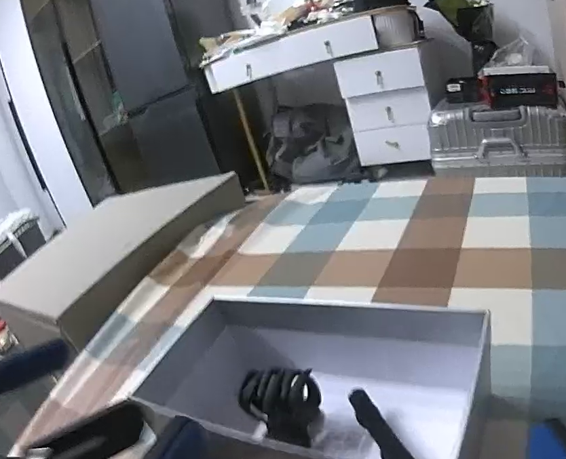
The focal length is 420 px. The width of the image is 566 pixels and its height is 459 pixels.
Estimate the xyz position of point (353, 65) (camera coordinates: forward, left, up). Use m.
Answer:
(1.533, -0.247, 0.648)

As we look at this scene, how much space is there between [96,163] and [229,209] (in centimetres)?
232.6

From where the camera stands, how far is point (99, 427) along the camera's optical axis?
0.125 m

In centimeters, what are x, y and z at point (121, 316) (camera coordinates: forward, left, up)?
(44.2, 18.5, -8.9)

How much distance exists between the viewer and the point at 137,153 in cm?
237.4

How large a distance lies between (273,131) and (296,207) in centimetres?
152.7

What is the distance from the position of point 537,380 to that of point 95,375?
1.246 ft

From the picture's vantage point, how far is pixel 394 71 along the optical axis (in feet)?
4.843

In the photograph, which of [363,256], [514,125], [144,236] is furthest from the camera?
[514,125]

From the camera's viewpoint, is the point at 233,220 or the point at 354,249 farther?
the point at 233,220

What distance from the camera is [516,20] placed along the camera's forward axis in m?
1.459

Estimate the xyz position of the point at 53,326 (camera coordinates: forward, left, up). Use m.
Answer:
(0.431, 0.275, -0.098)

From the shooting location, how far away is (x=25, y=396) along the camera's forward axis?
745 millimetres

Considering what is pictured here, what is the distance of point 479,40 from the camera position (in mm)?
1494

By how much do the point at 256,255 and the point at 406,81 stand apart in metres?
1.259

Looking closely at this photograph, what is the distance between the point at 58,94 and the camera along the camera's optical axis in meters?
2.438

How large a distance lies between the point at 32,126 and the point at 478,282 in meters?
3.235

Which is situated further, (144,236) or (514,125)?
(514,125)

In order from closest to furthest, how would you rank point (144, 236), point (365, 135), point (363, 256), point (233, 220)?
point (363, 256), point (144, 236), point (233, 220), point (365, 135)

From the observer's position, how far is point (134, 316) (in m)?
0.443

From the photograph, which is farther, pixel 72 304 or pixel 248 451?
pixel 72 304

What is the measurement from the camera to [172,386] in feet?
0.796

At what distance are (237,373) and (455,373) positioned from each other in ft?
0.515
